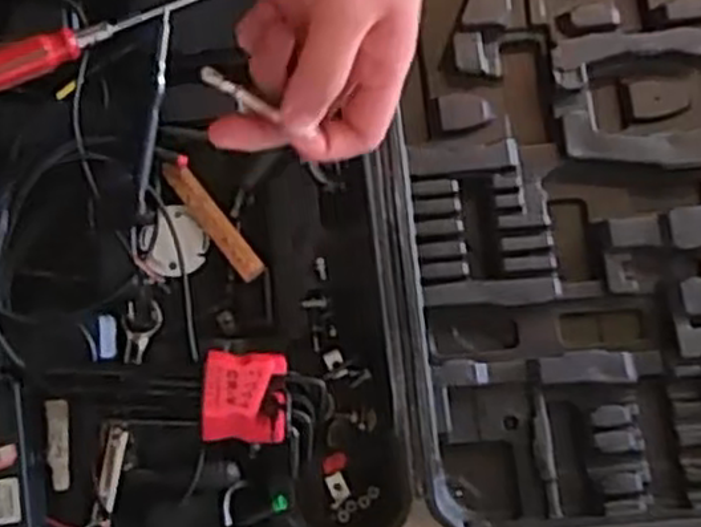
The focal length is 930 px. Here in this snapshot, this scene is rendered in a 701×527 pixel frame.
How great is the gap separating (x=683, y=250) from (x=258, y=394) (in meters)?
0.30

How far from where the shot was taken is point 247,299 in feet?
1.99

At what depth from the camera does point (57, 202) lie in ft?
1.94

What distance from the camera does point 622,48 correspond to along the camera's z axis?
0.65 m

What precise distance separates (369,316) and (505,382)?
95 mm

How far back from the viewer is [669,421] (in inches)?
24.38

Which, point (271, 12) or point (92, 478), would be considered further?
point (92, 478)

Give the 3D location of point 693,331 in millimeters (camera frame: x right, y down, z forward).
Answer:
(216, 42, 610)

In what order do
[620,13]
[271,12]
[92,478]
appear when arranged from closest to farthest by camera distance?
[271,12] < [92,478] < [620,13]

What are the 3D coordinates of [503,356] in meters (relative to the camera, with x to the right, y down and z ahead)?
(0.098, 0.059, 0.613)

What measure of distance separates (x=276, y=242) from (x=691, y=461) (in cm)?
29.6

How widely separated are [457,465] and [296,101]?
0.29m

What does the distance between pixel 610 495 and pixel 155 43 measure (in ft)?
1.35

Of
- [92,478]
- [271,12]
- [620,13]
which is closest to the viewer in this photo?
[271,12]

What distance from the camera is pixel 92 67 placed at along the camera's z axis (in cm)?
60.9

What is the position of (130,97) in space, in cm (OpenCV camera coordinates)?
(-14.8, -11.2, 61.2)

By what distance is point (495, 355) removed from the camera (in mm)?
613

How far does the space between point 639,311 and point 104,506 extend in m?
0.37

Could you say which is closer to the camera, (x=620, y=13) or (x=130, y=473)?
(x=130, y=473)

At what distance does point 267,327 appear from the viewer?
607mm

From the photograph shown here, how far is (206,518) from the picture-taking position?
56.4 cm

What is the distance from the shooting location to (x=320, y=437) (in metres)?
0.58
